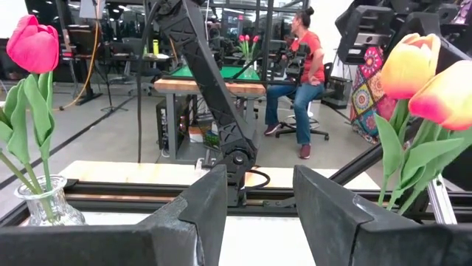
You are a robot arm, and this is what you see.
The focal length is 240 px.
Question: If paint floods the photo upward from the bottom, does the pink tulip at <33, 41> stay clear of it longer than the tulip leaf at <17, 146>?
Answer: yes

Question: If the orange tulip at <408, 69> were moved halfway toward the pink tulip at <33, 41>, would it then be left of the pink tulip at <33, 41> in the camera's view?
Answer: no

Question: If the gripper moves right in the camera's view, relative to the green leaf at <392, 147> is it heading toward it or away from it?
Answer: toward it

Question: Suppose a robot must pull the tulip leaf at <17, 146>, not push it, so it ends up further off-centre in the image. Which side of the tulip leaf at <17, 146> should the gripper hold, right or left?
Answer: left

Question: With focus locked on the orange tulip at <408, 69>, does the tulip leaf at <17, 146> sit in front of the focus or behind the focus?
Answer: behind the focus

